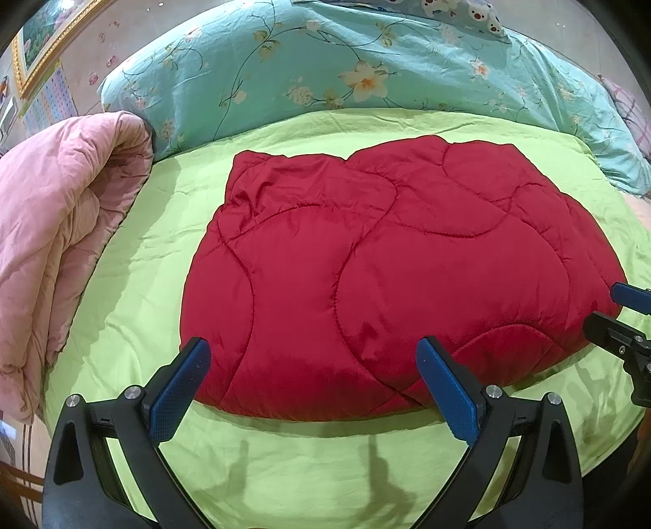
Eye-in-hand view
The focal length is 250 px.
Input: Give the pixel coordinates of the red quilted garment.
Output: (387, 265)
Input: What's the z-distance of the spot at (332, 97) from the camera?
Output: Maybe 478 millimetres.
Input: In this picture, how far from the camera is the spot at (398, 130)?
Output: Looks like 490 millimetres.
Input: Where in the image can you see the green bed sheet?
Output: (309, 460)
